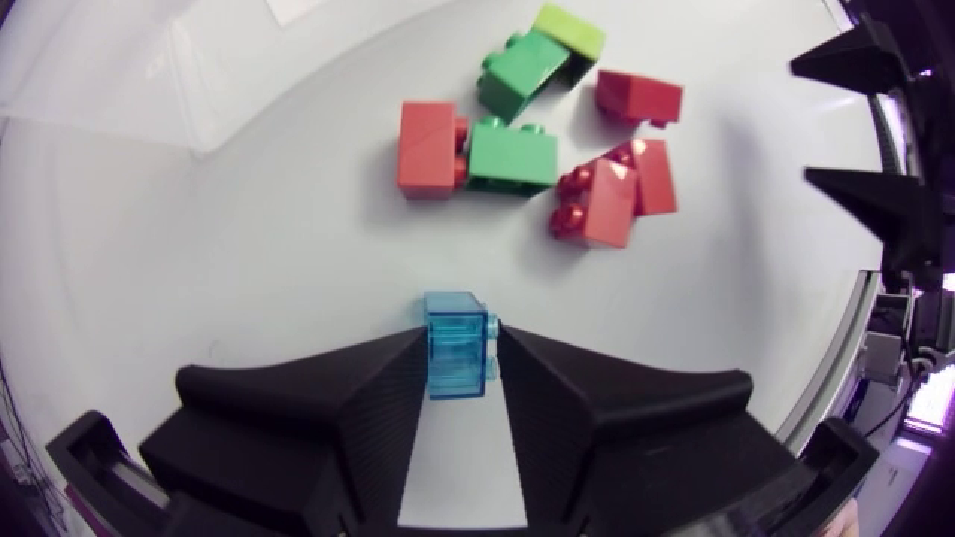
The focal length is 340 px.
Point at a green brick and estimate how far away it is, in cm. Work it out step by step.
Location: (512, 154)
Edge pixels: (468, 151), (556, 162)
Span in the image = sqrt((556 - 468)^2 + (162 - 151)^2) = 89 px
Physical span ≈ 3.1 cm
Distance = focal length * physical span / span in the image = 340 * 3.1 / 89 = 11.8 cm
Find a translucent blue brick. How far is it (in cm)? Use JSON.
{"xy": [458, 319], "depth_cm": 10.6}
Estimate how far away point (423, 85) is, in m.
0.144
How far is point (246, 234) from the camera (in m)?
0.134
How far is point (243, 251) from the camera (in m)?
0.134
